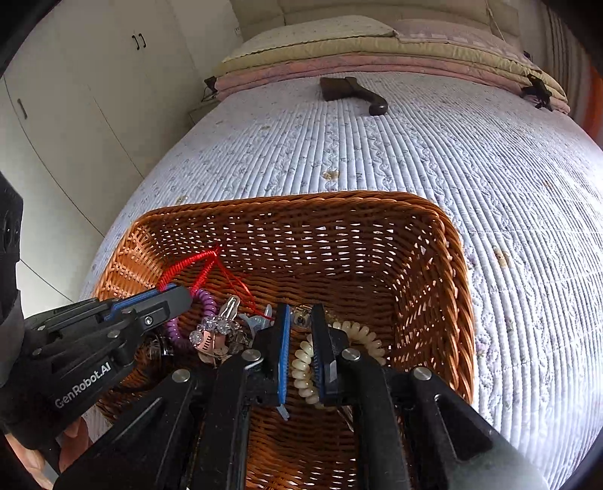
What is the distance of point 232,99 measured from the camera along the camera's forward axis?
685mm

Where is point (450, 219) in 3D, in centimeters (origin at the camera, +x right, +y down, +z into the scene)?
(14.8, -3.1, 19.3)

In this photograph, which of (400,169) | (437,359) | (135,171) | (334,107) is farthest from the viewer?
(135,171)

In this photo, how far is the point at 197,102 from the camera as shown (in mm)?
1338

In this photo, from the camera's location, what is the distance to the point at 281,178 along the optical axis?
0.28m

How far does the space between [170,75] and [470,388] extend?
181.7cm

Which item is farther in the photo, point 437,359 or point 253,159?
point 253,159

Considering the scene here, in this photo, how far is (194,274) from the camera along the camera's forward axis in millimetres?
209

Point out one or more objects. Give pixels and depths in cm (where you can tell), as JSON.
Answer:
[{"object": "red braided cord", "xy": [188, 262]}, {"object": "cream bead bracelet", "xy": [303, 367]}, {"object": "purple coil band", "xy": [208, 303]}, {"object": "woven wicker basket", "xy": [452, 271], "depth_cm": 9.6}, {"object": "dark wooden brush", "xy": [354, 92], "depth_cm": 43.4}]

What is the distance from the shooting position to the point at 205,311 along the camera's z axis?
15.9 centimetres

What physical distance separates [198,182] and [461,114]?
527 mm

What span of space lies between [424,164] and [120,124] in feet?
4.42

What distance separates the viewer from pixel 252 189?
0.28m

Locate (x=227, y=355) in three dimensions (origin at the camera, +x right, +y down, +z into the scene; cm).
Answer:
(-4.7, 6.8, 13.4)

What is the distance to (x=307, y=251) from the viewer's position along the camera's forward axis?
169 millimetres

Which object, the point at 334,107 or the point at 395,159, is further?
the point at 334,107

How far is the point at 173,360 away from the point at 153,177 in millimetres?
420

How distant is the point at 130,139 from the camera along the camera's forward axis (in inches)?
35.00
